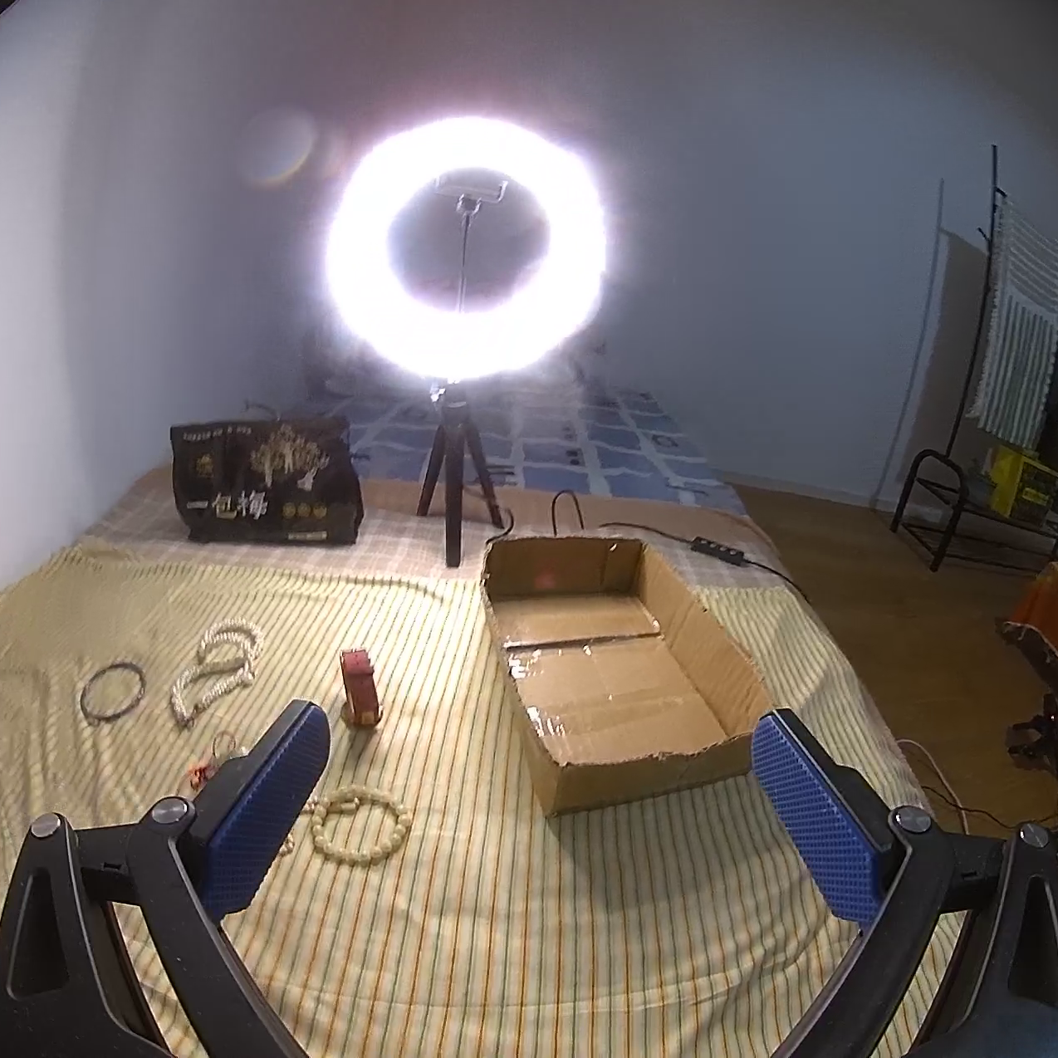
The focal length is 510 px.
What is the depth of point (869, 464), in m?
1.867
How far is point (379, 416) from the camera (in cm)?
109.4
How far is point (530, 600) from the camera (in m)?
0.503
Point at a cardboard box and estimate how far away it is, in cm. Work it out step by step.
Location: (640, 699)
Edge pixels: (513, 684), (725, 632)
Span in pixels = √((725 − 513)² + (684 − 632)²) = 218 px
Actual span ≈ 17.8 cm
Distance from the camera = focal length × actual span ÷ span in pixels = 510 × 17.8 ÷ 218 = 41.6 cm
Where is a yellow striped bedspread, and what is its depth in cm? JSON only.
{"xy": [673, 924], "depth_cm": 23.7}
